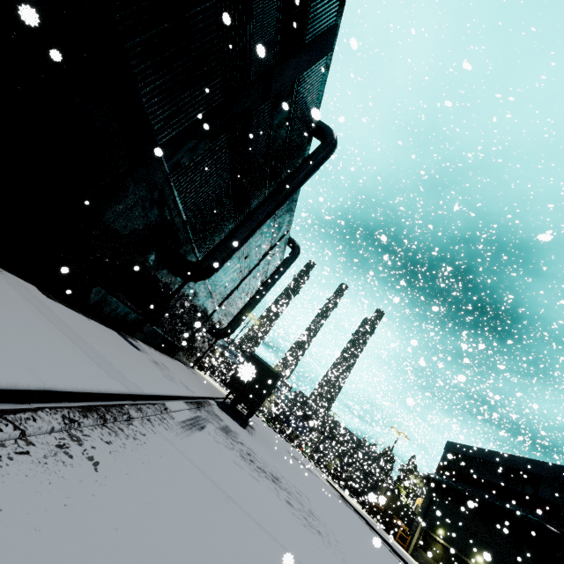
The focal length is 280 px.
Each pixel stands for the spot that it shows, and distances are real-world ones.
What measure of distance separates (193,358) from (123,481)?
2529cm

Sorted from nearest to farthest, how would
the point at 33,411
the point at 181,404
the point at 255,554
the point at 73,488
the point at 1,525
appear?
the point at 1,525
the point at 73,488
the point at 33,411
the point at 255,554
the point at 181,404

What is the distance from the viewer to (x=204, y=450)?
6.86 m

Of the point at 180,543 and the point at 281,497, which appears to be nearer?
the point at 180,543

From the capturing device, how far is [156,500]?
3.44 m

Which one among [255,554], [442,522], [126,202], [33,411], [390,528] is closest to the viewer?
[33,411]

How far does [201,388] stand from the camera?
17219 mm

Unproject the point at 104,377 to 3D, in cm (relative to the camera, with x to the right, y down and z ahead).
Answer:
(-319, 172, 507)

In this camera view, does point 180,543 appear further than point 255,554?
No

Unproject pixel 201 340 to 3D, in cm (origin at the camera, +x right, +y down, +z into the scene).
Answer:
(-732, 532, 2559)

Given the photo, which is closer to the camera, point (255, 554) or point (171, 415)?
point (255, 554)

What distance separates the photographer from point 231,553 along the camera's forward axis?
361 centimetres

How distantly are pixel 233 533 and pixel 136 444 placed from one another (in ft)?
6.46

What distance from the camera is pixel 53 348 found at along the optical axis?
445 centimetres

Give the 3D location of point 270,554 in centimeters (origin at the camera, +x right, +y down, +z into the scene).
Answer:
(-19, 431, 445)

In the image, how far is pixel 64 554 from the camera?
6.50 feet

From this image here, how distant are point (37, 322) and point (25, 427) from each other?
10.1 ft

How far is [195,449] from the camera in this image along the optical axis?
6.42 metres

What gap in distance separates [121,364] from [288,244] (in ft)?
78.4

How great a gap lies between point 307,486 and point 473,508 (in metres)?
17.3

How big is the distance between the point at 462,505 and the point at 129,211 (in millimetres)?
33224

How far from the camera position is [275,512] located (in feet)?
22.2

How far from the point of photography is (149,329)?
587 inches
